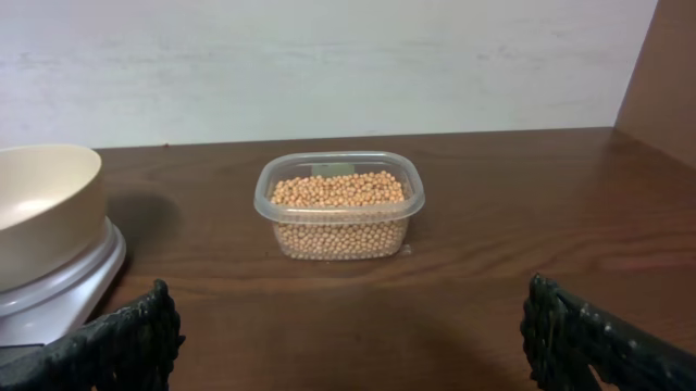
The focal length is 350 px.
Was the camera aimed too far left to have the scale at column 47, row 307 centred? no
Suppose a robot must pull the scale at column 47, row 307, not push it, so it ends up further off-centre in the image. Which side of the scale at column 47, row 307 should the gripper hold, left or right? left
